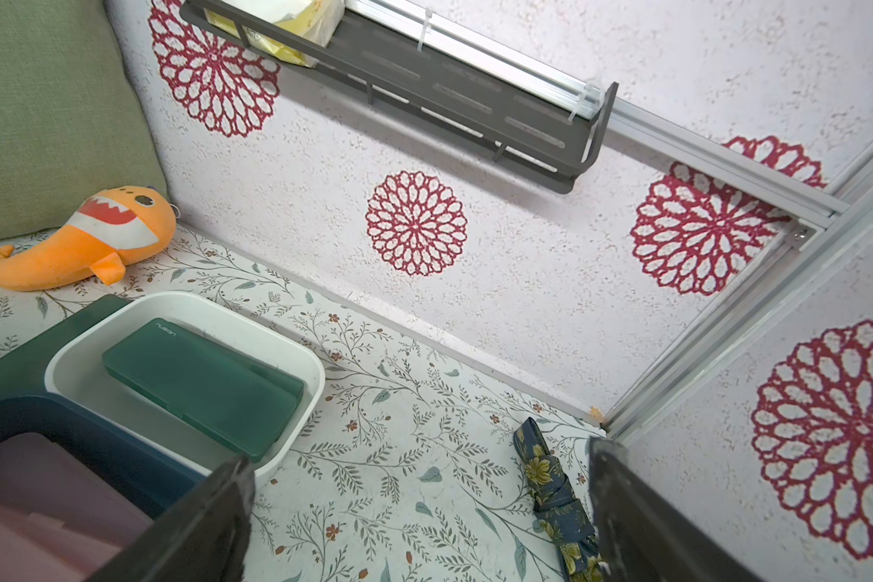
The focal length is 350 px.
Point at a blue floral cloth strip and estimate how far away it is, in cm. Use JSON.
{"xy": [553, 491], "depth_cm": 43.6}
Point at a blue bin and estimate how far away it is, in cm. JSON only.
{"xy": [87, 437], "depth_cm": 32.5}
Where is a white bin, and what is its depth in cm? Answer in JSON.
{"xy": [195, 304], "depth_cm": 46.1}
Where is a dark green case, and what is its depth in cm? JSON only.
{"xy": [202, 382], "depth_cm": 38.6}
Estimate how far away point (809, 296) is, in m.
0.42
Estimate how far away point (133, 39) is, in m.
0.53
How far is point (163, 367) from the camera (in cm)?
38.6
